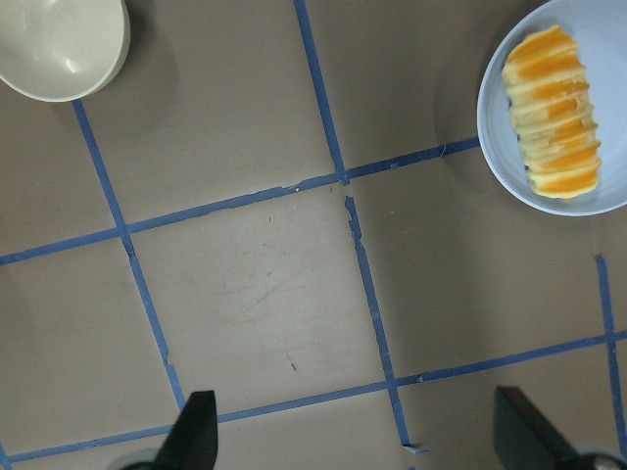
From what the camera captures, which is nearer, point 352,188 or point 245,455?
point 352,188

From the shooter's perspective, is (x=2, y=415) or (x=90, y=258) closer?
(x=90, y=258)

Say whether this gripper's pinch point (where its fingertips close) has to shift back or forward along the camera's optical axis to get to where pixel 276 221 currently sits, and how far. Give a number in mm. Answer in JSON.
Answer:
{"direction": "forward", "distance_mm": 314}

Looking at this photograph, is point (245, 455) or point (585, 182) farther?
point (245, 455)

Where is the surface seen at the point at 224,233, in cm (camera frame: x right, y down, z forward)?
(-9.6, -0.4, 47.9)

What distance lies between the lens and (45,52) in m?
0.436

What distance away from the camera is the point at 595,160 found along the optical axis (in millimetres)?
415

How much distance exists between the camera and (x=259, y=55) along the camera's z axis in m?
0.438

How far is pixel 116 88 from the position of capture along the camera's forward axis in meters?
0.450

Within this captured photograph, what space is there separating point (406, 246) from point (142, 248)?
28.0cm

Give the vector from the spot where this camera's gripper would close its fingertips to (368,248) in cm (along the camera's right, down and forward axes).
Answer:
(4.3, -4.6, 31.7)

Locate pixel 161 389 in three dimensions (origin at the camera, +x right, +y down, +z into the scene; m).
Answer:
(-0.178, 0.176, 0.523)

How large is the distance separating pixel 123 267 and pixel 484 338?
398 mm

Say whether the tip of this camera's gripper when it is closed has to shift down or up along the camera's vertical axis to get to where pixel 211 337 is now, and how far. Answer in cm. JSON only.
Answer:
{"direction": "down", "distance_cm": 5.5}

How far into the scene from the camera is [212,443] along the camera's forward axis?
0.461 feet

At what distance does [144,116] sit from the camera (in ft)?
1.493

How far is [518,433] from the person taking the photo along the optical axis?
0.416 feet

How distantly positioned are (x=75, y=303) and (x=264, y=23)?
35.8 centimetres

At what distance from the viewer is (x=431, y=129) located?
449mm

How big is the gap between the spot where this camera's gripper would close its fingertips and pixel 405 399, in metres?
0.386

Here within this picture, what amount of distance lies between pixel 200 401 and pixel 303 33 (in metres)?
0.384

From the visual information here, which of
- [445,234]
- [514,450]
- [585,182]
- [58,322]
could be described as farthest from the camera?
[58,322]

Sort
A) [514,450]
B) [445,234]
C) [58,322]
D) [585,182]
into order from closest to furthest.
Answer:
[514,450] → [585,182] → [445,234] → [58,322]

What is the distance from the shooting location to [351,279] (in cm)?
48.5

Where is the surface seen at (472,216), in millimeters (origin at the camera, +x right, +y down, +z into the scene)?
(161, -21, 467)

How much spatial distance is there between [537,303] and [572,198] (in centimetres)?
11.5

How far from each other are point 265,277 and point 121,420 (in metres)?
0.250
